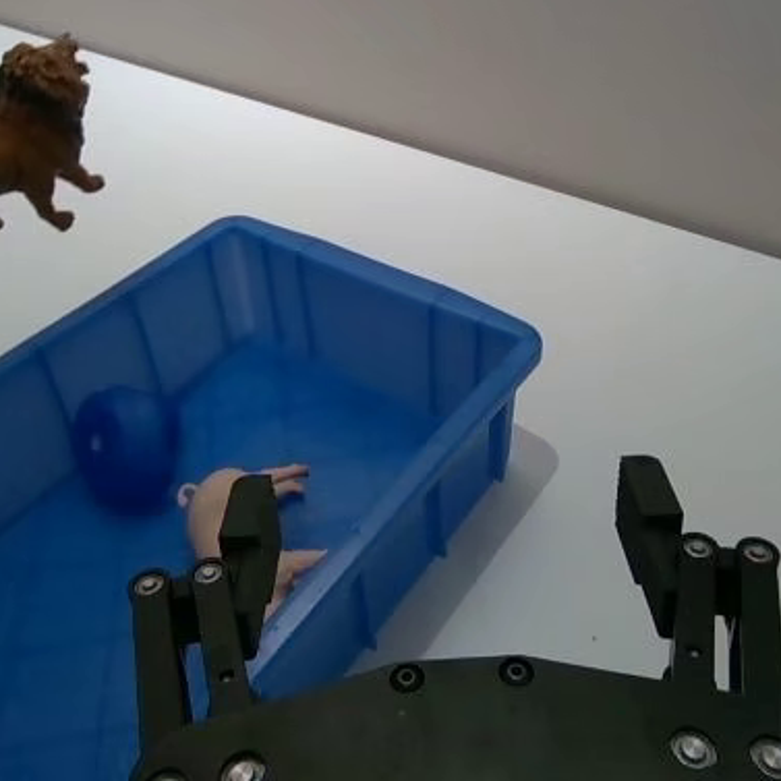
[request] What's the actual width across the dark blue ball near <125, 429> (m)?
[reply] About 0.04 m.
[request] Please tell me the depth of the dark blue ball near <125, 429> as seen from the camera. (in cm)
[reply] That's 33 cm.
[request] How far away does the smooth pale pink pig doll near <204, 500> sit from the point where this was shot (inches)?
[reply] That's 12 in.
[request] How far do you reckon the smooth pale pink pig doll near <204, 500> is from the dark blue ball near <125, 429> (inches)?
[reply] About 2 in.
